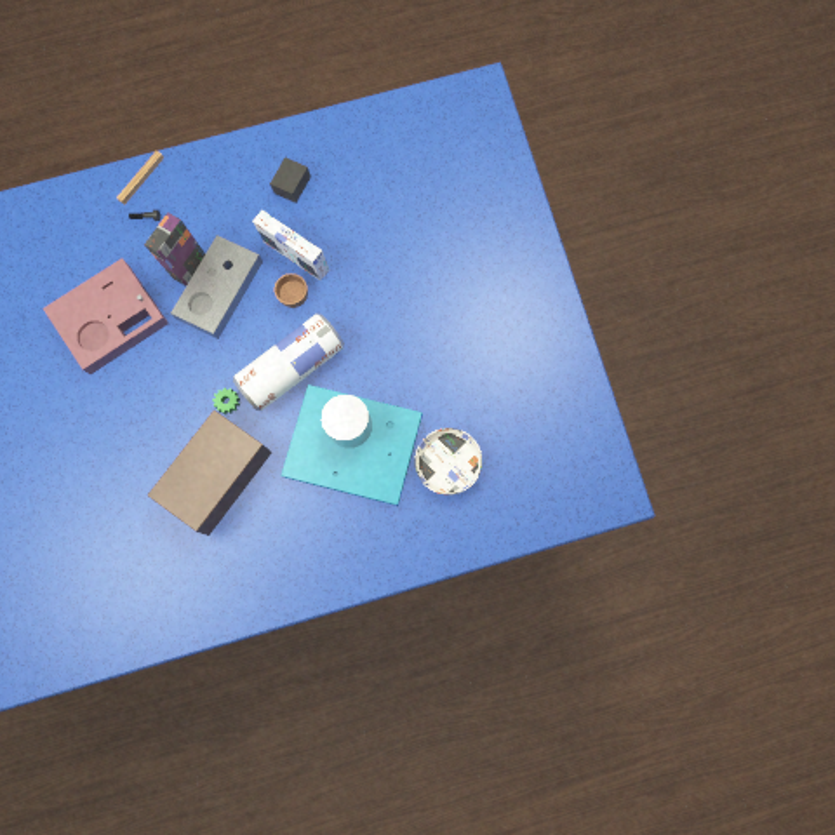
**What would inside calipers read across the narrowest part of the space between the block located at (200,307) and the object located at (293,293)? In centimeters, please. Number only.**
3.6

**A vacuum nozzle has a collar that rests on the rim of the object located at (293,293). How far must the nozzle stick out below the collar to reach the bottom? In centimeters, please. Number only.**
1.5

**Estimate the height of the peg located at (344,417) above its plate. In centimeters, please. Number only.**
4.7

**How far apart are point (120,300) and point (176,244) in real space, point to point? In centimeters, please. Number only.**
11.3

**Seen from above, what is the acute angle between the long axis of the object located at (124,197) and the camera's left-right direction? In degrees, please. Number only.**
55

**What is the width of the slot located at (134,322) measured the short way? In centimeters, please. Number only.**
1.8

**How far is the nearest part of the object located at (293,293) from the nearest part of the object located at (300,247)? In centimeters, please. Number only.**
1.4

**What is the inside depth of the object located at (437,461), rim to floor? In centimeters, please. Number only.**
1.5

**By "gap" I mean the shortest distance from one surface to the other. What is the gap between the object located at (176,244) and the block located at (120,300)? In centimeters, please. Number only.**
3.6

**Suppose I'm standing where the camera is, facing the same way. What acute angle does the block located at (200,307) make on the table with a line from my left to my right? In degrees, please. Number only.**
63

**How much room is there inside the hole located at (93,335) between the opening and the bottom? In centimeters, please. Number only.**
0.7

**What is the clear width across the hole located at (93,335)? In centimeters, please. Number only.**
3.9

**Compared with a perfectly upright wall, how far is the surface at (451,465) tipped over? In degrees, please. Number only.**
90

